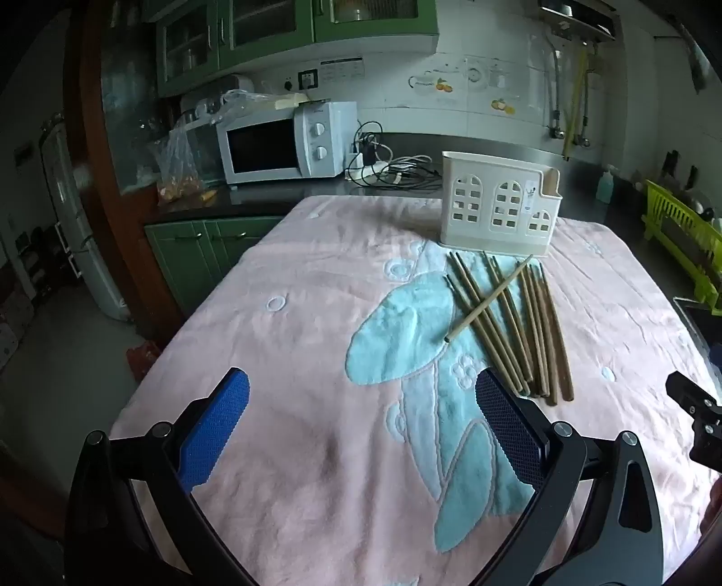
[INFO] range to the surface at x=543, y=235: 370mm.
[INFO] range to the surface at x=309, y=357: 263mm.
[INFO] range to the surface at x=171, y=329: 1119mm.
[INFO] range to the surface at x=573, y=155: 826mm.
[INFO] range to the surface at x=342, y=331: 289mm.
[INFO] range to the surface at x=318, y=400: 225mm.
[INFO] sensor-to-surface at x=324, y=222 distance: 513mm.
